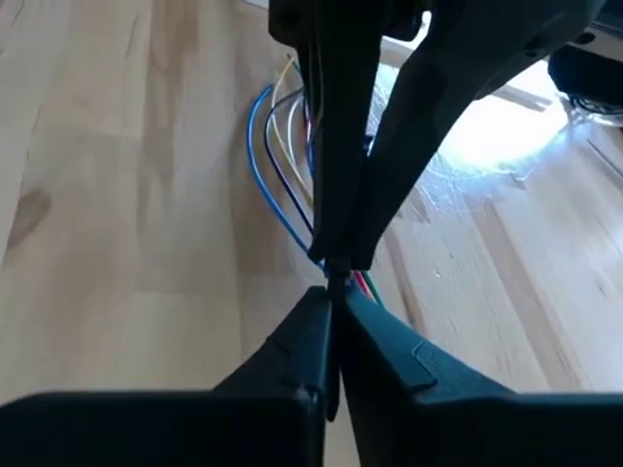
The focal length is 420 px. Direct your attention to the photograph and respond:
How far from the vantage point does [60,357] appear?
0.14 meters

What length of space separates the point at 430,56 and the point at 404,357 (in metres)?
0.07

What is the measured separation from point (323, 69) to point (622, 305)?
0.34 m

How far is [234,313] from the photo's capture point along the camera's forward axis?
17.5 centimetres

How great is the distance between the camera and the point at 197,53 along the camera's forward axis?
0.26m

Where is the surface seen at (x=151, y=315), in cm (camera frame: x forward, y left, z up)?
(15.8, 6.1, -3.2)

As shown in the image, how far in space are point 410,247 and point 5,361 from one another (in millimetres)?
200

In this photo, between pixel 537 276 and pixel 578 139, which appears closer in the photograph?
pixel 537 276

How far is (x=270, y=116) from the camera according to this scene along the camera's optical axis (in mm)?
260

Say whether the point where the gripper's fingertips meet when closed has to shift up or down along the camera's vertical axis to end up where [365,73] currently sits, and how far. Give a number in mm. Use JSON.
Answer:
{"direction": "up", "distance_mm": 56}

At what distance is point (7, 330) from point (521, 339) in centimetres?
25.3

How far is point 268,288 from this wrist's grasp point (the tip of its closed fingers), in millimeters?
84

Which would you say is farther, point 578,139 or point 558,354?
point 578,139

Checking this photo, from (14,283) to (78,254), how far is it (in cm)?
2.3

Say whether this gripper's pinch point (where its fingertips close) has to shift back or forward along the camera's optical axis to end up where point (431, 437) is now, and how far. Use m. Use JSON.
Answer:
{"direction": "back", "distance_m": 0.059}

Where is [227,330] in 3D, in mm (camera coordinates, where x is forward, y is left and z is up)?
(169, 34, -39)

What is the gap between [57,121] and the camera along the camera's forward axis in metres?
0.19

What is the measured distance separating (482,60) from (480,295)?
184mm

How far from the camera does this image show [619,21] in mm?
115

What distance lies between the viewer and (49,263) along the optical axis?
0.496 ft

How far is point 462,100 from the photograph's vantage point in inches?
4.04

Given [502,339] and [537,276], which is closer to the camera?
[502,339]

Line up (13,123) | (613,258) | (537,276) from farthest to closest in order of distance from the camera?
1. (613,258)
2. (537,276)
3. (13,123)

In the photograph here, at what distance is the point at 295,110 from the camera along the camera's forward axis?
274mm

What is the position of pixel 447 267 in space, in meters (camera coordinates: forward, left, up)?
(0.255, -0.081, -0.021)

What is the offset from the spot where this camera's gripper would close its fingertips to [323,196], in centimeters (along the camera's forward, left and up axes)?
(-0.5, 0.3, 2.8)

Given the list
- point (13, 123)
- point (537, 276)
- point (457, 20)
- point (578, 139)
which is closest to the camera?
point (457, 20)
